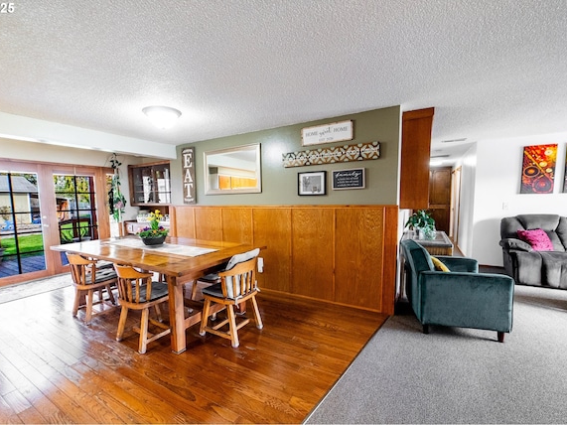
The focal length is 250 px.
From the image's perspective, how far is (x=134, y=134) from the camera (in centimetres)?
388

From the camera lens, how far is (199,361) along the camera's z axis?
2.07 meters

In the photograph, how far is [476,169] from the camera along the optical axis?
177 inches

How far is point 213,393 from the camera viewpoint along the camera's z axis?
1.73 metres

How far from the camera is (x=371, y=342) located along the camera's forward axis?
7.57 ft

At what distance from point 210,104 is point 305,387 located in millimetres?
2682

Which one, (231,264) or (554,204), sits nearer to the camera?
(231,264)

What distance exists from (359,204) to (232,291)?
1.76m

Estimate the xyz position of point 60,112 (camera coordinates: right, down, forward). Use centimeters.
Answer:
(-250, -112, 285)

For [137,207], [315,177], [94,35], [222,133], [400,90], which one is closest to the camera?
[94,35]

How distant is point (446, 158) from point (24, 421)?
7.90 metres

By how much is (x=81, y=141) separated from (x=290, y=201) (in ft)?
9.77

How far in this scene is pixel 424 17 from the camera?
135cm

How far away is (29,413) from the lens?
159 centimetres

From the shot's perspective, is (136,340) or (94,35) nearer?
(94,35)

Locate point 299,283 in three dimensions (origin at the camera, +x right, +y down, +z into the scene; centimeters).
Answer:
(22, 97, 341)

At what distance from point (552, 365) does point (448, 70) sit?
2440 millimetres

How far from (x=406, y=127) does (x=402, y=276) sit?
6.10 ft

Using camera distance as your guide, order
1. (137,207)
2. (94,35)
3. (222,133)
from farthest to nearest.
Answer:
(137,207) → (222,133) → (94,35)

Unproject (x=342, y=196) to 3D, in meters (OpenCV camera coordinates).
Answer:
(0.73, -0.20, 3.11)

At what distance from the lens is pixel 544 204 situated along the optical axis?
4046 millimetres

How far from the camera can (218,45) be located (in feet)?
5.26
